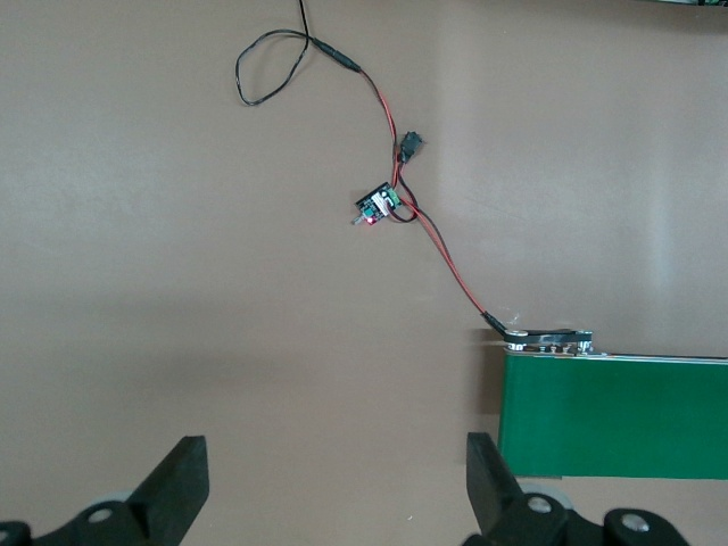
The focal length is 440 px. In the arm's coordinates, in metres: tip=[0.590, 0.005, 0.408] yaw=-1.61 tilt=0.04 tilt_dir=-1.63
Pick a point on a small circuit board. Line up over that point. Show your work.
Small circuit board: at (375, 205)
Going straight down, the gripper lands at: (347, 297)
Error right in the image: about 0.039 m
Error up in the image: about 0.119 m
Image right, in the arm's axes = (cos(yaw), sin(yaw)) = (cos(-1.61), sin(-1.61)) = (-0.039, -0.999)
Image up, in the arm's axes = (-sin(yaw), cos(yaw)) = (0.999, -0.039)
Move = error right * image right + error up * image up = 0.039 * (-0.039, -0.999) + 0.119 * (0.999, -0.039) = (0.117, -0.044) m
Target = tip + move = (0.590, 0.005) + (0.117, -0.044) = (0.707, -0.039) m
Distance to move = sqrt(0.117^2 + (-0.044)^2) = 0.125 m
Lined up already (within 0.02 m)? 0.125 >= 0.02, so no
